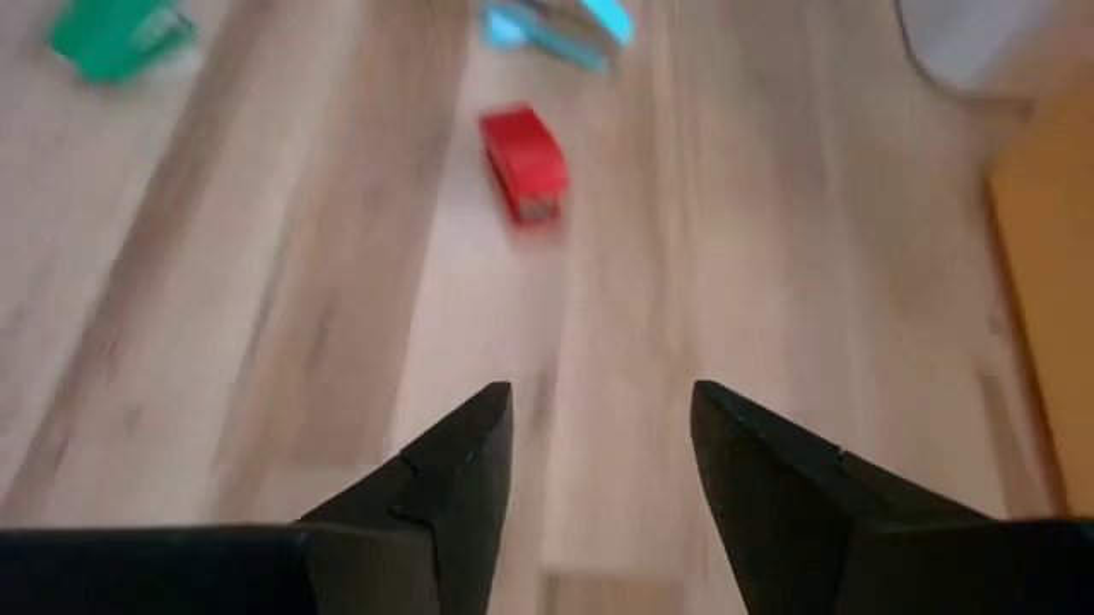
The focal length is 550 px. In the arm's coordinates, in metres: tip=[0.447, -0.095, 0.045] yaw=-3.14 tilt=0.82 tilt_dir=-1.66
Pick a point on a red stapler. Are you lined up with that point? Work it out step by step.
Red stapler: at (520, 163)
Spot straight below the gripper: (578, 452)
Gap right in the image ≈ -0.020 m
Gap up in the image ≈ 0.078 m
Image right, in the arm's axes = (cos(yaw), sin(yaw)) = (cos(-3.14), sin(-3.14)) = (-1.000, -0.002)
Image up, in the arm's axes = (-sin(yaw), cos(yaw)) = (0.002, -1.000)
Move = gap right × image right + gap up × image up = -0.020 × (-1.000, -0.002) + 0.078 × (0.002, -1.000) = (0.020, -0.078) m
Target = tip + move = (0.447, -0.095) + (0.020, -0.078) = (0.467, -0.173) m
Distance to move = √(0.020² + (-0.078)²) = 0.081 m
Lined up (within 0.02 m)? 0.081 ≥ 0.02, so no
